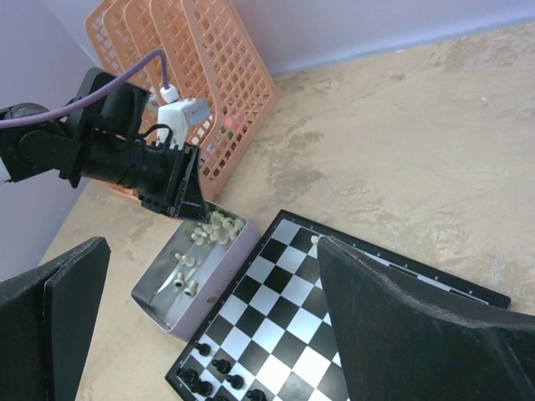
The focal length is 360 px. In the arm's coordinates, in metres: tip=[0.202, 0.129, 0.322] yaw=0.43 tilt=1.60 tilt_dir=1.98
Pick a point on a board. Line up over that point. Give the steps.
Board: pixel (264, 330)
Where the gripper would land: below the picture
Error right in the picture ≈ -0.107 m
Error up in the picture ≈ 0.089 m
Picture right, in the arm's axes = (cos(yaw), sin(yaw)) = (cos(0.43), sin(0.43)) = (0.909, 0.417)
Picture up, in the arm's axes = (-sin(yaw), cos(yaw)) = (-0.417, 0.909)
Move = error right · picture right + error up · picture up = -0.107 · (0.909, 0.417) + 0.089 · (-0.417, 0.909) = (-0.134, 0.036) m
Target = tip + move = (0.202, 0.129) + (-0.134, 0.036) = (0.068, 0.165) m
Distance to move = √((-0.134)² + 0.036²) = 0.139 m
Lined up before the move (within 0.02 m)? 0.139 ≥ 0.02, so no
